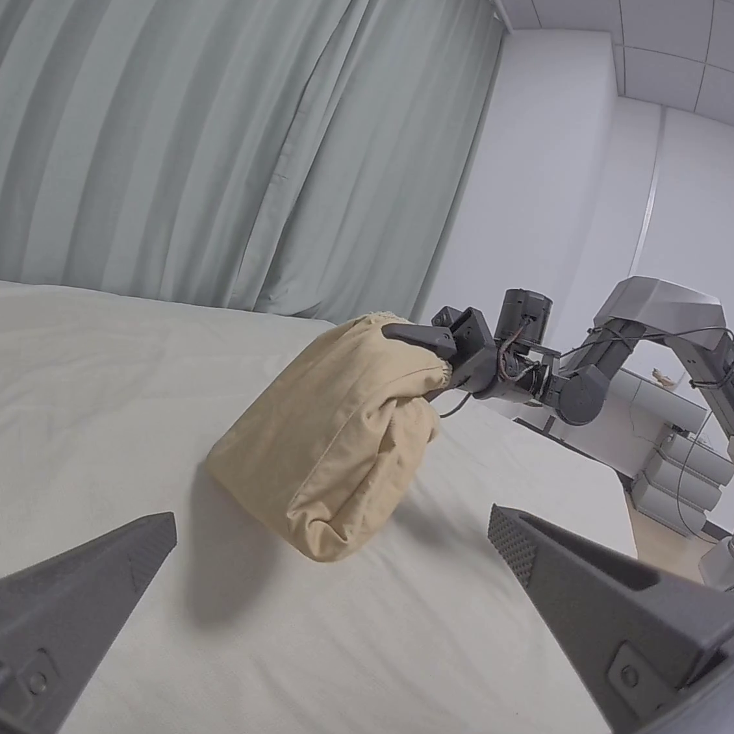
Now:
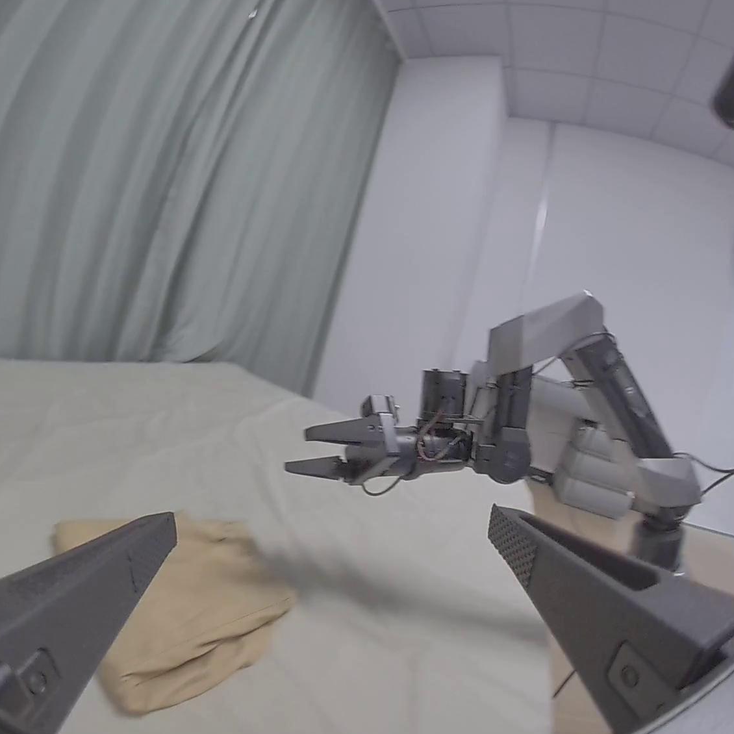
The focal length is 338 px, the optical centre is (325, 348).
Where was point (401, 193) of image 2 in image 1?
[508, 166]
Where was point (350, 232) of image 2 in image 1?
[453, 203]
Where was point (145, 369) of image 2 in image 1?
[250, 316]
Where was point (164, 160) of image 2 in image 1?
[280, 116]
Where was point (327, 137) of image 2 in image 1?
[436, 104]
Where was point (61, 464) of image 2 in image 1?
[184, 390]
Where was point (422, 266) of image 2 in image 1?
[526, 244]
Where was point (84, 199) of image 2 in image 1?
[204, 148]
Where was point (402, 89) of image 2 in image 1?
[510, 60]
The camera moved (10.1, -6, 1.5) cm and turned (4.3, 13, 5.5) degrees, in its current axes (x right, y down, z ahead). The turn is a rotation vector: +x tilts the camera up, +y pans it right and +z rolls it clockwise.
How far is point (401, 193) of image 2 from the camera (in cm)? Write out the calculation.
In image 1: (508, 166)
Lens distortion: too large to triangulate
Depth by eye ≈ 212.8 cm
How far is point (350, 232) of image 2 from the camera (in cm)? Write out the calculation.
In image 1: (453, 203)
Lens distortion: too large to triangulate
Depth by eye ≈ 222.8 cm
